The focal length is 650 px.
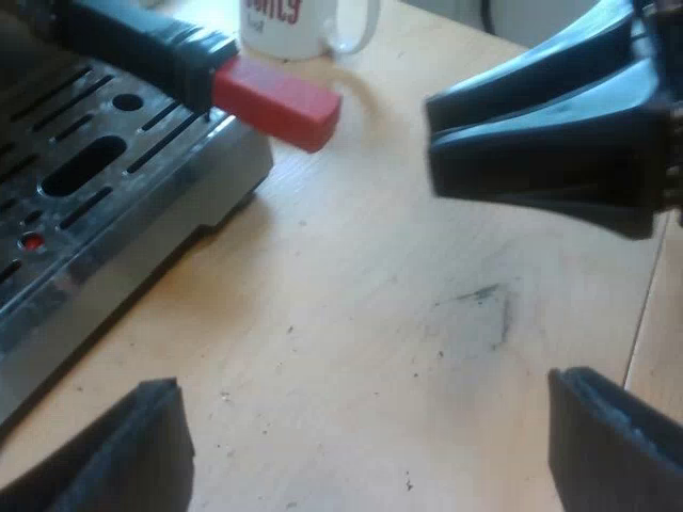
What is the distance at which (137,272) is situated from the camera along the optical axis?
334 mm

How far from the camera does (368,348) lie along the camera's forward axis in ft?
1.179

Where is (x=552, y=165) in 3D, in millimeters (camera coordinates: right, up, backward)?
(63, 33, -203)

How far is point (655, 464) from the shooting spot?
82 millimetres

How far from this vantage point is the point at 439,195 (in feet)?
0.741

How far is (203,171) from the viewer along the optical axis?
360 mm

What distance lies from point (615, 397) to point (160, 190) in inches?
11.21

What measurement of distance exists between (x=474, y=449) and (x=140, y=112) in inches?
10.34

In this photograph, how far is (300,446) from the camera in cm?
31.5

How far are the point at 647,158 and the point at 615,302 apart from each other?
238 mm

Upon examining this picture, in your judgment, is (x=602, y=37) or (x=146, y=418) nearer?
(x=146, y=418)

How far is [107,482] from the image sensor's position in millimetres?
88

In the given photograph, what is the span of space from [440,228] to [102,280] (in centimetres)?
21.7

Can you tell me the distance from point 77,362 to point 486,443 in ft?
0.692

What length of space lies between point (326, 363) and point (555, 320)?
144 mm

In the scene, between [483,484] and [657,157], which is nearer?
[657,157]

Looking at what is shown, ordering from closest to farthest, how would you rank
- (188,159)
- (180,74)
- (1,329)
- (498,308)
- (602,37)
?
(602,37), (180,74), (1,329), (188,159), (498,308)

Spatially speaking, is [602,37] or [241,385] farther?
[241,385]

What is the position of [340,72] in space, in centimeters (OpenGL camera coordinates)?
(-0.8, 16.7, -54.1)

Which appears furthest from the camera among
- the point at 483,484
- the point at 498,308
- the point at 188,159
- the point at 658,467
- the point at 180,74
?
the point at 498,308

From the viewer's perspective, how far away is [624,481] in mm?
90

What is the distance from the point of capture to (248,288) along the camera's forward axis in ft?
1.232

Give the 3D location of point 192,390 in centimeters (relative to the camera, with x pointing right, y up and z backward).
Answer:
(-7.9, -6.0, -32.7)
